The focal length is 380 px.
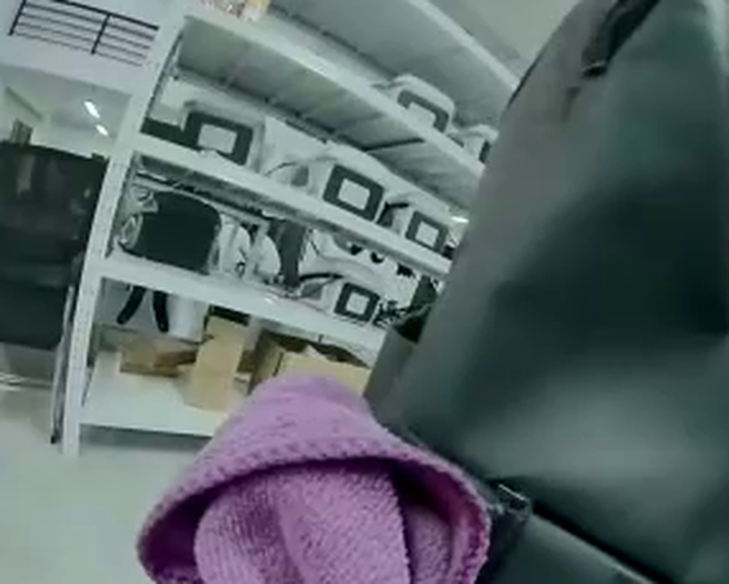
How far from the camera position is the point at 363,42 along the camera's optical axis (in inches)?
68.69

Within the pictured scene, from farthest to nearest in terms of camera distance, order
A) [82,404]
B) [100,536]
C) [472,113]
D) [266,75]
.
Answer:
[472,113]
[266,75]
[82,404]
[100,536]

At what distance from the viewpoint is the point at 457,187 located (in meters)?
1.996

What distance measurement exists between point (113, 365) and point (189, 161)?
916mm

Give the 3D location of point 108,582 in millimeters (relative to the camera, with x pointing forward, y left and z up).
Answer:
(652, 643, -669)

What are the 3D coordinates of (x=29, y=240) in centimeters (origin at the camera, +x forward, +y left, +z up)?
(121.2, 123.8, 26.4)

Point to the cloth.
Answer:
(337,569)

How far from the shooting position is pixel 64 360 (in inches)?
41.99

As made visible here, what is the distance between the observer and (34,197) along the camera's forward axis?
1235 mm

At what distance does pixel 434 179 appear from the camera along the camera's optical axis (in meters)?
2.020

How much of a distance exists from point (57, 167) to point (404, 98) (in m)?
1.371

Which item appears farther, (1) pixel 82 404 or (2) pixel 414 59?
(2) pixel 414 59

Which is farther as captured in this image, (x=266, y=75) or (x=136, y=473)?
(x=266, y=75)

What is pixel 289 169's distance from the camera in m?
1.511

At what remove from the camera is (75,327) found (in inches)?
39.14

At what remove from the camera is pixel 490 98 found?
5.916 ft

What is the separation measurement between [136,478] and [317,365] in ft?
2.601

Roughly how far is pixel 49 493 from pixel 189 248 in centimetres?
95.7
